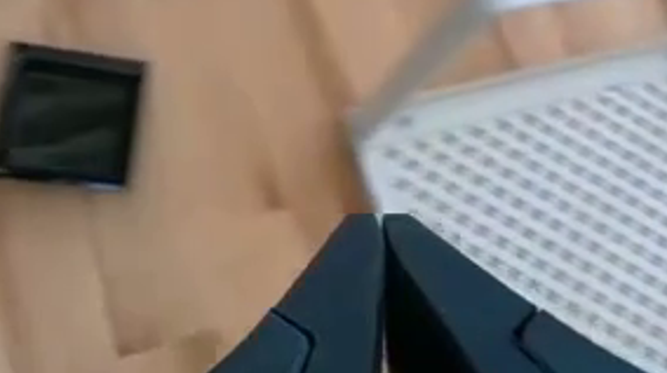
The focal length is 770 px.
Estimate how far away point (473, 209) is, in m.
0.377
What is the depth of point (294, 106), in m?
0.374
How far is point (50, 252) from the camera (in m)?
0.328
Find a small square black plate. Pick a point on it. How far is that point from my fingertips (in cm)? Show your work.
Where the fingertips would meet: pixel (399, 256), depth: about 10.9 cm
Small square black plate: pixel (71, 97), depth: about 34.3 cm
Ahead = object depth - fingertip depth = 34.3 - 10.9 = 23.4 cm
Right of the fingertips: about -12.4 cm
Down from the fingertips: about -3.1 cm
Straight-line distance = sqrt(ahead^2 + right^2 + down^2) = sqrt(23.4^2 + (-12.4)^2 + (-3.1)^2) = 26.7 cm
